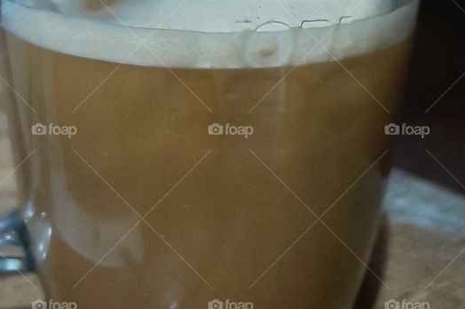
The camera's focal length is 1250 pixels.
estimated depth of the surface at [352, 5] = 22 centimetres.
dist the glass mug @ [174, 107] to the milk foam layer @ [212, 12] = 2 centimetres.
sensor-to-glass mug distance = 21 centimetres.
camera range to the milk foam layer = 22 centimetres.
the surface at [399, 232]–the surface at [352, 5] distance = 9 centimetres.
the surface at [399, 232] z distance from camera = 30 centimetres.
